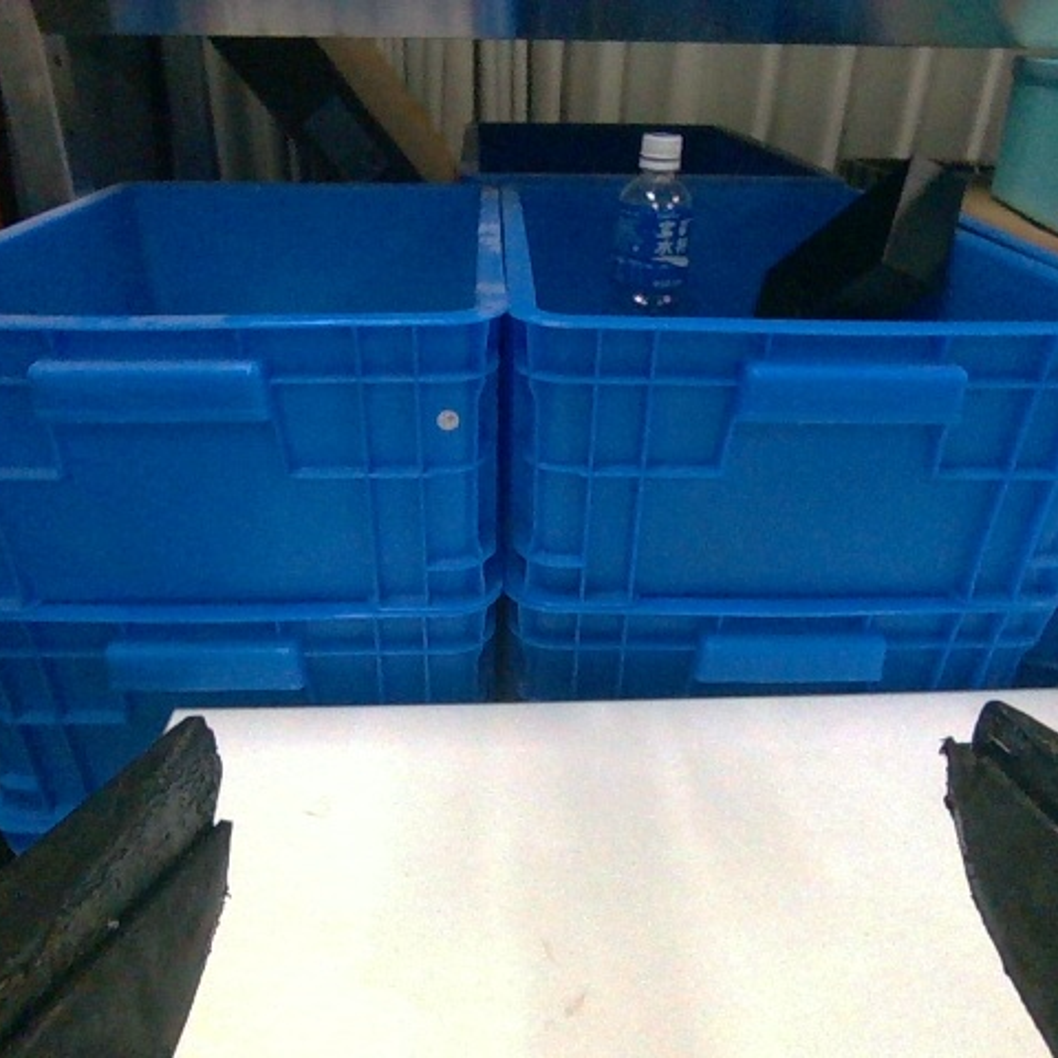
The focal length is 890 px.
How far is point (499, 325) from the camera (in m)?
0.409
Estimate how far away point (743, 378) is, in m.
0.405
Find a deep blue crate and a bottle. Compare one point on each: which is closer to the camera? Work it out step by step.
Deep blue crate: at (166, 391), depth ~ 38.7 cm
Bottle: at (655, 203), depth ~ 68.0 cm
Comparison: 38.7 < 68.0
Answer: deep blue crate
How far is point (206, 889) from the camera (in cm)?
9.3
